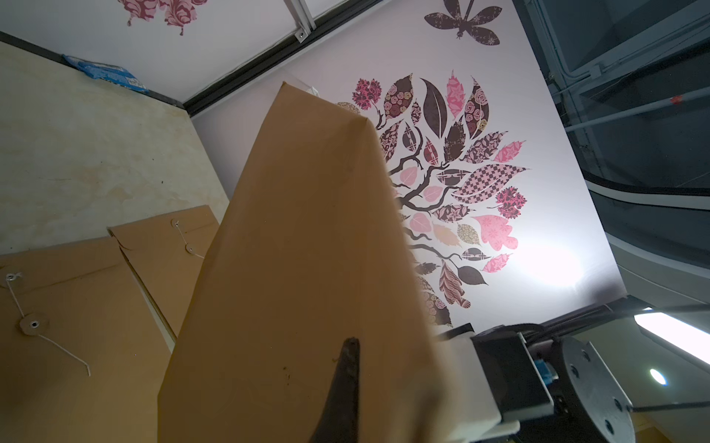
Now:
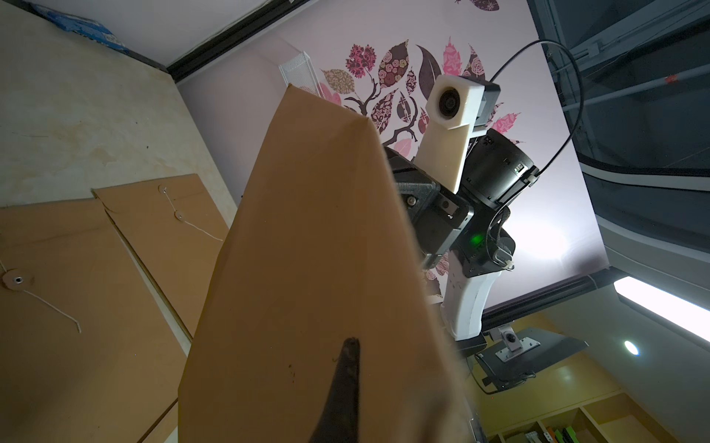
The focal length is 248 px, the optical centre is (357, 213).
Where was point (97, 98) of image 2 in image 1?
[118, 139]
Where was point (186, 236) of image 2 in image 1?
[196, 268]
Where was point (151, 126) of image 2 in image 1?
[166, 161]
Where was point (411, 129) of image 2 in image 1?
[416, 157]
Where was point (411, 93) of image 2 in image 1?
[415, 123]
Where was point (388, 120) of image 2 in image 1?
[394, 149]
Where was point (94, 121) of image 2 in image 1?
[114, 161]
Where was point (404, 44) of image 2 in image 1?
[408, 78]
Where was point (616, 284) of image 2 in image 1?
[636, 317]
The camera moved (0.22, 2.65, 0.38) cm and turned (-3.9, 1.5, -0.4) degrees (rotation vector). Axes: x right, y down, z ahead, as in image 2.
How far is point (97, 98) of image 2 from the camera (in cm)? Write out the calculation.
In image 1: (118, 139)
Lens distortion: small, but non-square pixels can throw off triangulation
Depth by eye: about 44.7 cm
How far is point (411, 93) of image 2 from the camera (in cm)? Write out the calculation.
In image 1: (415, 123)
Lens distortion: small, but non-square pixels can throw off triangulation
Depth by eye: about 69.9 cm
